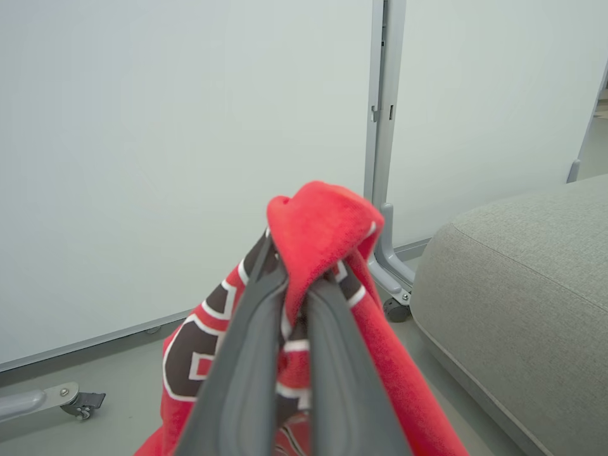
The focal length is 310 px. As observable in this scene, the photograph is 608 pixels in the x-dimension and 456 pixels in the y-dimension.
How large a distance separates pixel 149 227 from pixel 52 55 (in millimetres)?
329

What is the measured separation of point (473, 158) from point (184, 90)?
83.1 cm

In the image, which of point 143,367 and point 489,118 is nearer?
point 143,367

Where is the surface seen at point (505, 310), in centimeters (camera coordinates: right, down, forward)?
(28.2, 11.5, 44.8)

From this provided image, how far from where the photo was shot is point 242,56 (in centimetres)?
55.9

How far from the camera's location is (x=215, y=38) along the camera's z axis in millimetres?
527

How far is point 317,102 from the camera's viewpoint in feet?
2.182

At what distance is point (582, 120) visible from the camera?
1130 mm

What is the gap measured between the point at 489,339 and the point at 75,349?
796 millimetres

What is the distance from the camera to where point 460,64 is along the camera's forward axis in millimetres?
788

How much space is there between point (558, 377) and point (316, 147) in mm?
562

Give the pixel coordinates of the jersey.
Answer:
[321,222]

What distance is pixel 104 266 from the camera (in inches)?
23.51

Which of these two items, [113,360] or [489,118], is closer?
[113,360]

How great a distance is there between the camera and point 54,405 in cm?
52.0

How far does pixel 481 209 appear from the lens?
0.577 metres

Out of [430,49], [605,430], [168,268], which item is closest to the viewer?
[605,430]

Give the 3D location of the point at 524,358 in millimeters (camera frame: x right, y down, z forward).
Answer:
(295, 175, 428)
